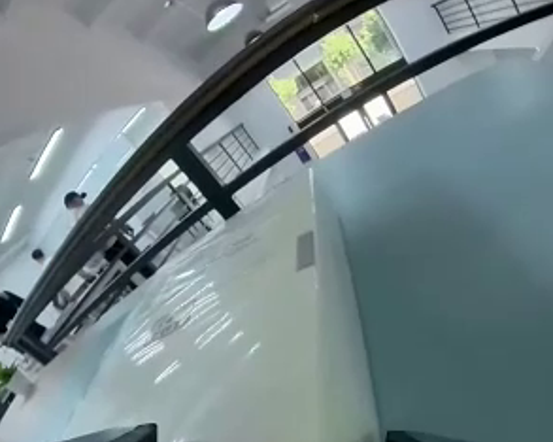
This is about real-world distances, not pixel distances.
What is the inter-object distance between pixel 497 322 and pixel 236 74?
65.7cm

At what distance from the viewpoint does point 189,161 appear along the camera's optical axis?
726 millimetres

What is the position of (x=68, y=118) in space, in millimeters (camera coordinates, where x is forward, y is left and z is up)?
(2552, 2070, 1145)

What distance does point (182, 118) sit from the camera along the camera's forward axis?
26.14 inches

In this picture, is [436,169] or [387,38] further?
[387,38]

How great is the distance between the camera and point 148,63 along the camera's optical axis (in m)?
4.499

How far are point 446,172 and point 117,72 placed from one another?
460.1cm

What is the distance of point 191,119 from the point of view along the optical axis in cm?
66.9

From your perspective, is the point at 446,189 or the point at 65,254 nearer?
the point at 446,189

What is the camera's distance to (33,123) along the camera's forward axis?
212.3 centimetres

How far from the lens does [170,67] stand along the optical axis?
5230 millimetres

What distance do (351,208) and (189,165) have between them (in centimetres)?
52.4

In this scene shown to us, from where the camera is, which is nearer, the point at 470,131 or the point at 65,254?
the point at 470,131

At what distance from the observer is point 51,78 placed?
249.9cm

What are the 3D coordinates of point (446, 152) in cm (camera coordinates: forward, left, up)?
(29.5, -18.4, 8.2)

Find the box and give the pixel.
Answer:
(248, 429)

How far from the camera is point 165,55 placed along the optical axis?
5.215m

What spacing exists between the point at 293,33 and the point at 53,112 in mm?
2936
